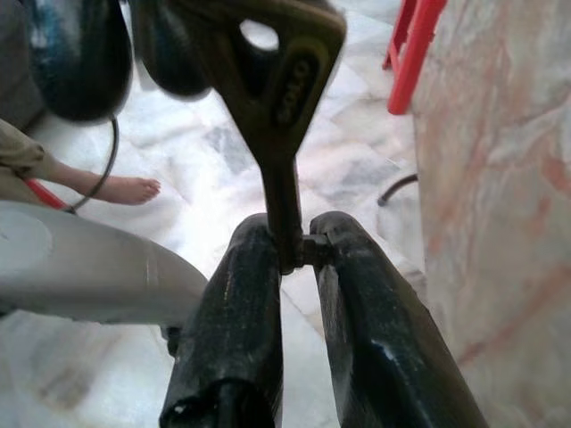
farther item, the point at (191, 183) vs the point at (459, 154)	the point at (191, 183)
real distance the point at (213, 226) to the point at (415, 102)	62.6 cm
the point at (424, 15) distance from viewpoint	102.4 cm
